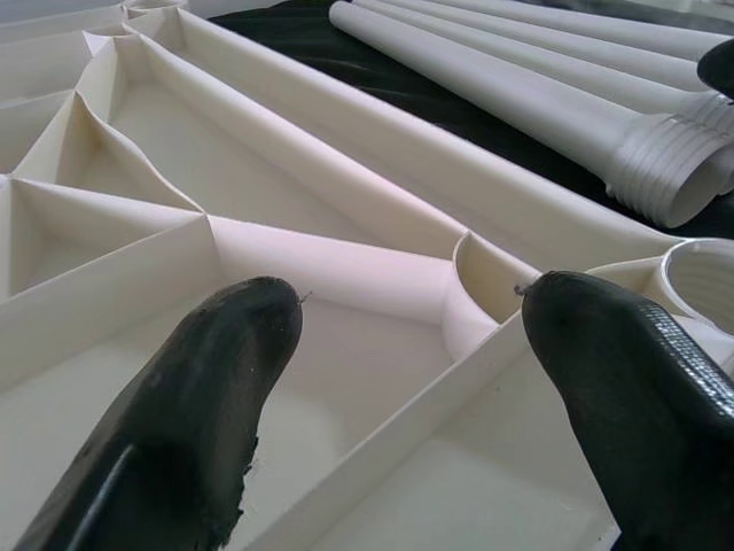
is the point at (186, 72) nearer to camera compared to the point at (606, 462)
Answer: no
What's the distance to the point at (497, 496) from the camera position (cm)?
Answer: 15.0 centimetres
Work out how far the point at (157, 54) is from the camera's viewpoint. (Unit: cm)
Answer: 35.6 centimetres
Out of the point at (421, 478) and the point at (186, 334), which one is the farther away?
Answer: the point at (421, 478)
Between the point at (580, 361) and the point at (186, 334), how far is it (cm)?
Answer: 6.5 centimetres
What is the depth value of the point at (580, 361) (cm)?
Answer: 8.0 centimetres
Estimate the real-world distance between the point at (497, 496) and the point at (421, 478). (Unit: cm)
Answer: 2.5 centimetres
